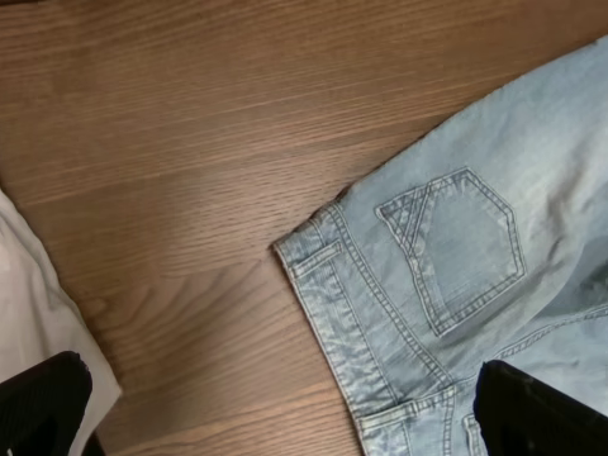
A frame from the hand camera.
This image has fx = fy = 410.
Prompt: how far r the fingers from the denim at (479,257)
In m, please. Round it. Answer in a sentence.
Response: Measured from the fingertips, the denim at (479,257) is 0.36 meters away.

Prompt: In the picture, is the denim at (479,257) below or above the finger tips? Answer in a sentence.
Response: The denim at (479,257) appears above the finger tips in the picture.

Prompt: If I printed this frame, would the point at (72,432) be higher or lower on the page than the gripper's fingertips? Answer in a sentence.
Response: In the frame, the point at (72,432) appears lower than the gripper's fingertips.

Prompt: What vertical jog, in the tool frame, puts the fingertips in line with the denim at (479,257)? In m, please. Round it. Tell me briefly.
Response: It's 0.13 meters down.

